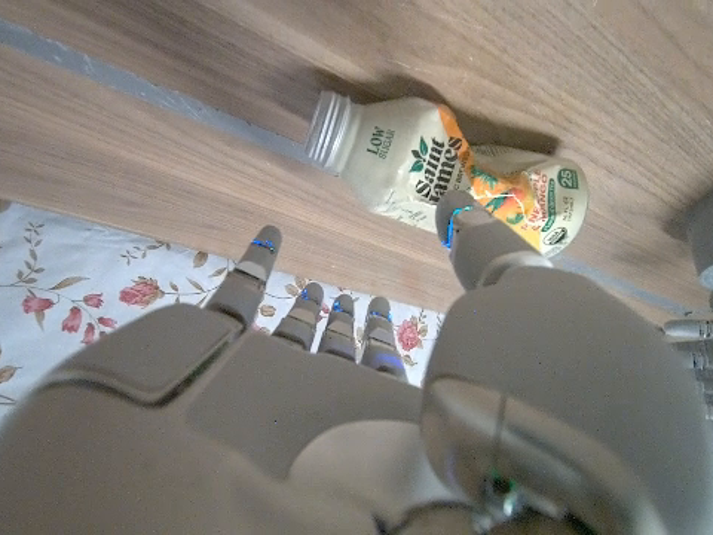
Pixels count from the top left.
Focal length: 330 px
Q1. Which has the larger distance to the camera, point (618,281) or point (588,147)?
A1. Point (618,281)

Q2. Which is the far one, point (229,251) or point (263,109)?
A2. Point (229,251)

Q3. Work out how much farther point (60,187) lies from the camera than point (330,27) does.
A3. 14.9cm

Q4. Could you work out the distance between point (618,281) and point (60,187)?
A4. 63.6cm

Q5. At what distance from the camera does point (45,146) appear?
A5. 25.9cm

